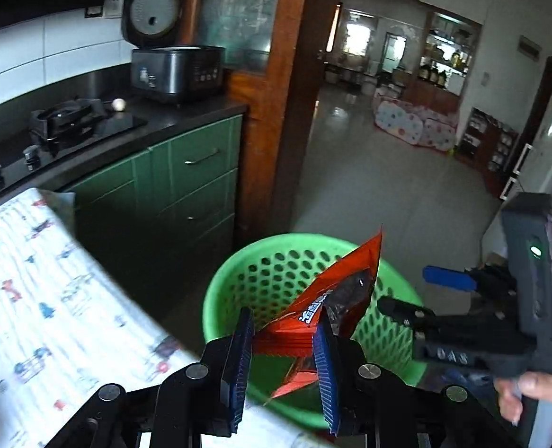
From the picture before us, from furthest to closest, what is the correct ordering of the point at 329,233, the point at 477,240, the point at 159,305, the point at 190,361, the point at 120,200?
the point at 477,240 > the point at 329,233 > the point at 159,305 > the point at 120,200 > the point at 190,361

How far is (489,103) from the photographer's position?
115.38 inches

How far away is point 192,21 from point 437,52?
4345 mm

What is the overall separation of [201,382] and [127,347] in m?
0.211

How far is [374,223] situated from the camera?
186.4cm

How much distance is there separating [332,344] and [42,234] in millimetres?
423

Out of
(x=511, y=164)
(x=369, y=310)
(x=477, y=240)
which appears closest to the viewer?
(x=369, y=310)

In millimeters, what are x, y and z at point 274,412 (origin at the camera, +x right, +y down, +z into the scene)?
(-2, 157, 208)

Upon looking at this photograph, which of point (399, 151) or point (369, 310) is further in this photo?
point (399, 151)

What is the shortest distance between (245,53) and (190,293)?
0.969m

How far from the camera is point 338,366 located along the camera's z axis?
80 millimetres

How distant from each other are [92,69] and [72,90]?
0.115 metres

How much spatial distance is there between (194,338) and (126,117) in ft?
2.628

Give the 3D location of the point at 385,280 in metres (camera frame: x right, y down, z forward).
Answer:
(0.155, 0.079, 0.390)

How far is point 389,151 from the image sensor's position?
9.899 feet

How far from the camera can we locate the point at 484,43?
2570mm

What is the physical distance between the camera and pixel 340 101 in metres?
4.566

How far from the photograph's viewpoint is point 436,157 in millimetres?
3286

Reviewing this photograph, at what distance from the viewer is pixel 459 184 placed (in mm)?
2715

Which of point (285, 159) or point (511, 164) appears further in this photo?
point (511, 164)

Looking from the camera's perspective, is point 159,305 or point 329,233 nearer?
point 159,305

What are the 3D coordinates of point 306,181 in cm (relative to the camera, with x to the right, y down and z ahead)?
(22.2, -31.8, 215.6)

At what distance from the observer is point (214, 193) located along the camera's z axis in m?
1.024
